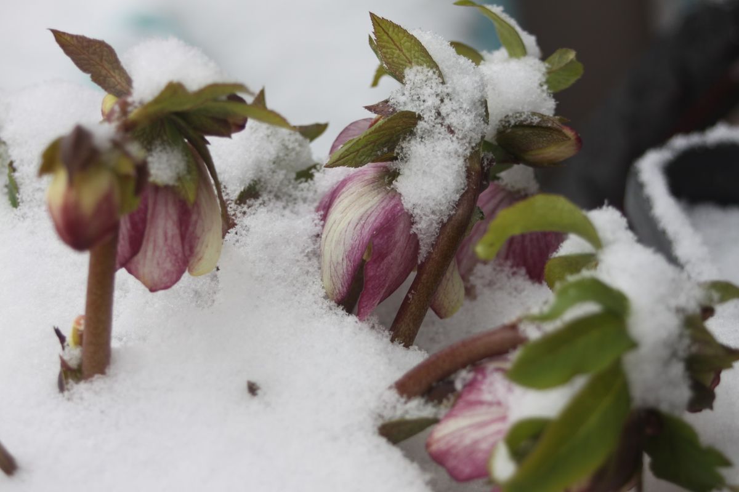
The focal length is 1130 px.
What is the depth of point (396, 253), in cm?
33.3
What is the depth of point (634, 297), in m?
0.274
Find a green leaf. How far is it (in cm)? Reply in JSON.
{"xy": [536, 221], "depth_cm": 28.5}
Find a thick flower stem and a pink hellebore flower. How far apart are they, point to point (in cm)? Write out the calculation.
Thick flower stem: at (437, 259), depth: about 33.0 cm
Pink hellebore flower: at (371, 237), depth: about 32.8 cm
Difference in the image plane: about 2.0 cm
Depth difference = 33.0 - 32.8 = 0.2 cm
Straight-line distance = sqrt(difference in the image plane^2 + depth difference^2) = sqrt(2.0^2 + 0.2^2) = 2.0 cm
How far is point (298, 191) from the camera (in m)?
0.390
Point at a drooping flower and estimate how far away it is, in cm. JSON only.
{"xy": [171, 234], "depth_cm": 30.8}
